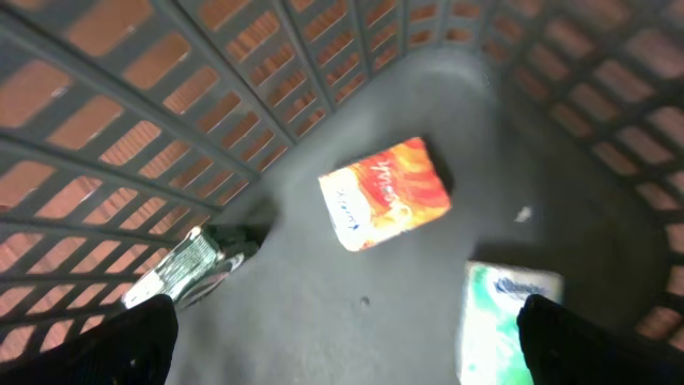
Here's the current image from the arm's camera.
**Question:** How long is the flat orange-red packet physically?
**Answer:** 0.075 m

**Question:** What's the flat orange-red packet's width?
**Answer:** 0.053 m

